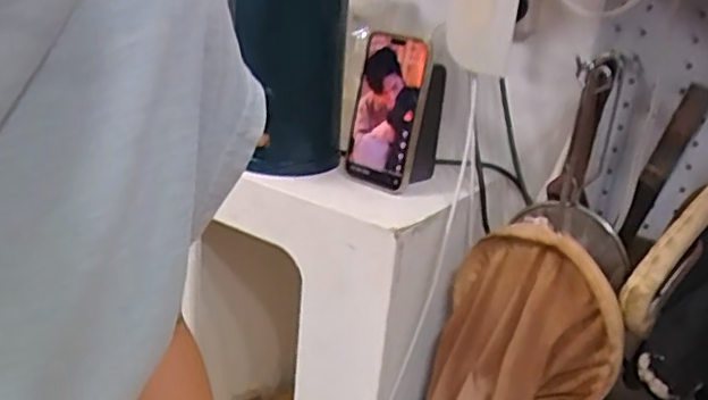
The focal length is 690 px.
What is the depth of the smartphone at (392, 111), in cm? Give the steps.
Edges: (402, 36), (374, 185)
Actual span across the view ≈ 16.2 cm
Span in pixels = √((402 − 374)² + (185 − 36)²) = 152 px
Distance from the camera = focal length × actual span ÷ span in pixels = 690 × 16.2 ÷ 152 = 73.5 cm
